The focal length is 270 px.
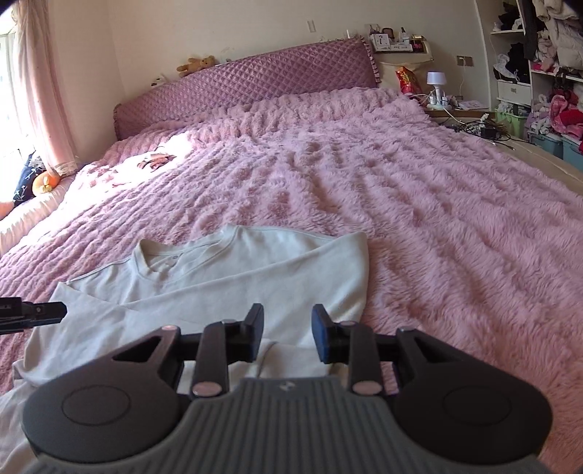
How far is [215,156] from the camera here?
3.477ft

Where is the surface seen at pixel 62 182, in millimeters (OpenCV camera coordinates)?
(-1355, -378, 1205)

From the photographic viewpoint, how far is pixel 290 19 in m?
1.553

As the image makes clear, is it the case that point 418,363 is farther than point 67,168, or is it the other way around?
point 67,168

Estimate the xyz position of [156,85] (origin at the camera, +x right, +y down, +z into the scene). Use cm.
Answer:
(-112.3, -137.1, 185.6)

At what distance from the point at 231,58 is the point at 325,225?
6.723ft

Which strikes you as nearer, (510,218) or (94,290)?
(510,218)

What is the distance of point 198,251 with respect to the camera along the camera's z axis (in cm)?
39.2

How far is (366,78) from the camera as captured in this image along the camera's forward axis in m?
1.517

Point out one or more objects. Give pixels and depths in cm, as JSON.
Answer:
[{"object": "white shirt", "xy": [233, 277], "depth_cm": 31.6}, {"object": "purple quilted headboard", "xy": [248, 88], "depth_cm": 163.5}]

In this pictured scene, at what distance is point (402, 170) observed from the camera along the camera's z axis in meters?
0.510

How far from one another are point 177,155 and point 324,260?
4.445 ft

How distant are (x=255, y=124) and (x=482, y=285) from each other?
1376mm

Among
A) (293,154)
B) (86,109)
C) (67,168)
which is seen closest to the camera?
(293,154)

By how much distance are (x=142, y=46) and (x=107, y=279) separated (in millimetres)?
2385

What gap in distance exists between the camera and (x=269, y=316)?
0.845 ft

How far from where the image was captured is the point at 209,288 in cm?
31.0

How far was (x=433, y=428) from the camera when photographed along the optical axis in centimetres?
4.0
